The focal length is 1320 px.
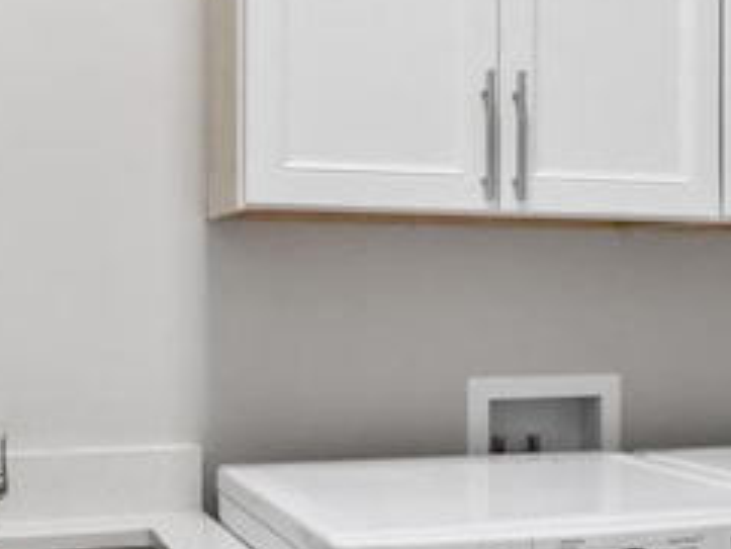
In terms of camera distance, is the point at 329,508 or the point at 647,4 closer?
the point at 329,508

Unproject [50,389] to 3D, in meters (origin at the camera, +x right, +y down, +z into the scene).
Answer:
(-0.46, 0.17, 1.99)

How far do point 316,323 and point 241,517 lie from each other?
1.23 ft

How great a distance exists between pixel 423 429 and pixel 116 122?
0.68 meters

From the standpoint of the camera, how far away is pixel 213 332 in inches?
81.1

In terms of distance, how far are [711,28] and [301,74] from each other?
0.62m

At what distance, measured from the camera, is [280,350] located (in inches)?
82.3

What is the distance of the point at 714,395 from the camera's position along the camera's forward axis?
231cm

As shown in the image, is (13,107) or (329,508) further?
(13,107)

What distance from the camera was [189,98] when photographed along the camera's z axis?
2.05 meters

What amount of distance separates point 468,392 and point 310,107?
0.62 m

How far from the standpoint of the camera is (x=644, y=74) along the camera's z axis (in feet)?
6.26

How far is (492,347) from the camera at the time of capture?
2.20m

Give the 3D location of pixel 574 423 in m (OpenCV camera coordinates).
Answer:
(0.36, 0.26, 2.25)

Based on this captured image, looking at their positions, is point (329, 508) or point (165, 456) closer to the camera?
point (329, 508)

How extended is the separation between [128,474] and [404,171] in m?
0.63

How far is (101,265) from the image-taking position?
201cm

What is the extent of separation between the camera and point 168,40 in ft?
6.69

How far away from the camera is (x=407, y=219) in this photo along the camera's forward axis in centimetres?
203

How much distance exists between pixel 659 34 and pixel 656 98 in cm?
9

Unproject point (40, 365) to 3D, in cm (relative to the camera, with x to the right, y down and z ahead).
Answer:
(-47, 13, 199)
